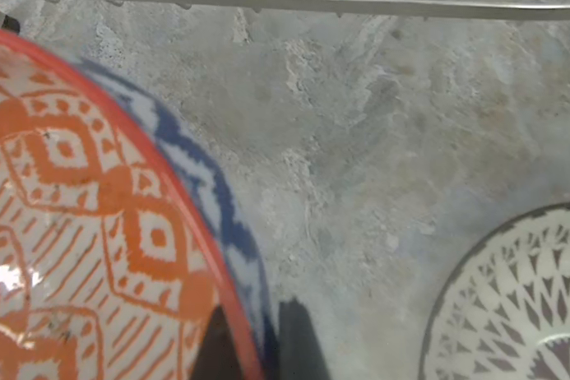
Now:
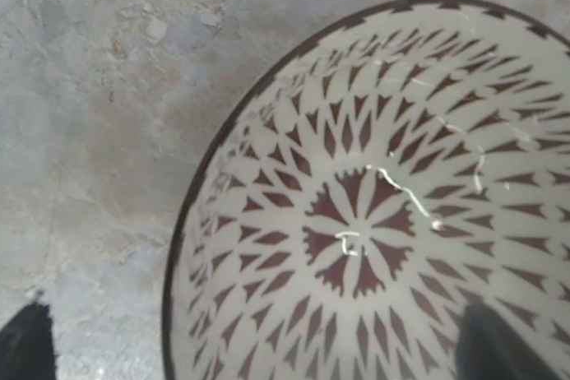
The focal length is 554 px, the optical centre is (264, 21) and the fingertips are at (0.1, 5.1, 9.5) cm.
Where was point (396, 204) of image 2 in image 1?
out of view
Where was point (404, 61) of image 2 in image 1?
[569, 247]
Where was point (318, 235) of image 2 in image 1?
out of view
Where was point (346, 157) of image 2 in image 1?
[551, 328]
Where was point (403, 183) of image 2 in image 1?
out of view
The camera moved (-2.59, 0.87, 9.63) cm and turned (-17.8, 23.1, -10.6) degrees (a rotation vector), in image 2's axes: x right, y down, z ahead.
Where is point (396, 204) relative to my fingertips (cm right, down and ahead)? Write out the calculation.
Same point in image 1: out of view, so can't triangulate
Depth ≈ 16.8 cm
Right of the camera ≈ 4.0 cm
Down from the camera ≈ 5.2 cm
Offset = (right, down, depth) − fingertips = (4.0, 5.2, 16.8) − (0.1, 5.1, 9.5) = (3.9, 0.1, 7.3) cm
If I closed now, would that point be between the fingertips? no
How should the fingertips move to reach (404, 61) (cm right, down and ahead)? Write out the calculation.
Same point in image 1: (569, 247)
Lens distortion: small
Without the rotation = (569, 247) rotated by (17.8, -23.1, 10.6) degrees = (285, 73)
Disparity in x = 285 − 404 = -119 px
Pixels from centre = 285 − 264 = 21 px
Depth = (focal length × move right − pixels from centre × move ahead) ÷ disparity = (554 × (-2.59) − 21 × 9.63) ÷ (-119) = (-1434.86 − 202.23) ÷ (-119) = -1637.09 ÷ (-119) = 13.8 cm
Right of the camera = (x − centre x) × depth ÷ focal length = (404 − 264) × 13.8 ÷ 554 = 3.5 cm
Down from the camera = (y − centre y) × depth ÷ focal length = (61 − 21) × 13.8 ÷ 554 = 1.0 cm
Offset = (right, down, depth) − fingertips = (3.5, 1.0, 13.8) − (0.1, 5.1, 9.5) = (3.4, -4.1, 4.3) cm
If I closed now, would that point be between the fingertips? no
